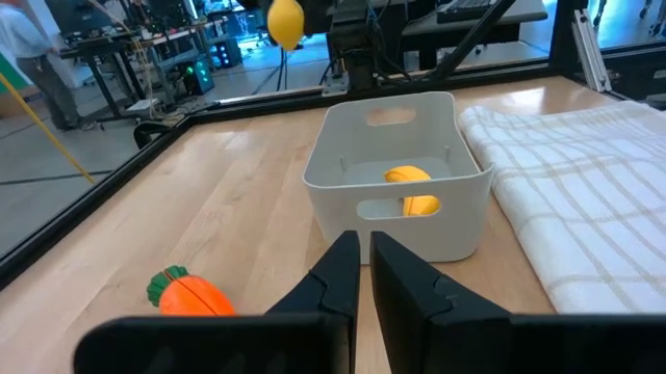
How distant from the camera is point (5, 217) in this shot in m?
2.414

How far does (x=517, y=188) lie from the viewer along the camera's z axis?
30.1 cm

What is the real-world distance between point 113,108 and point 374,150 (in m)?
4.134

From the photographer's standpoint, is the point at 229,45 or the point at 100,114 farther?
the point at 229,45

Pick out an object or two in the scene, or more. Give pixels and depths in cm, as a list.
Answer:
- banana (420, 206): 25.8 cm
- tupperware (343, 170): 41.3 cm

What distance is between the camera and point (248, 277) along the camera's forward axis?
294 millimetres

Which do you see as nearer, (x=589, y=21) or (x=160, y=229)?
(x=160, y=229)

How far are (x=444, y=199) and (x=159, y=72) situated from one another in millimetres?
4144

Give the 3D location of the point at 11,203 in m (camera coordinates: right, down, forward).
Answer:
(-2.541, 0.101, 2.616)

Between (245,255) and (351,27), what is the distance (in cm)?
45.3

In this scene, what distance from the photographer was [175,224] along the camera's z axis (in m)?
0.388

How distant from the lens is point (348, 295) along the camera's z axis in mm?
65

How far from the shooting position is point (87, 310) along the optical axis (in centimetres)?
29.0

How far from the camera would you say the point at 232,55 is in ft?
14.982

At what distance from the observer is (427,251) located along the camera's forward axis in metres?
0.262

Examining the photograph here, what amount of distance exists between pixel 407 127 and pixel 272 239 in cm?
20.4

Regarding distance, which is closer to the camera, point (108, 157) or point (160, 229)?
point (160, 229)

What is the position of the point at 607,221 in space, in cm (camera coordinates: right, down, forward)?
(21.1, 2.5, 25.9)
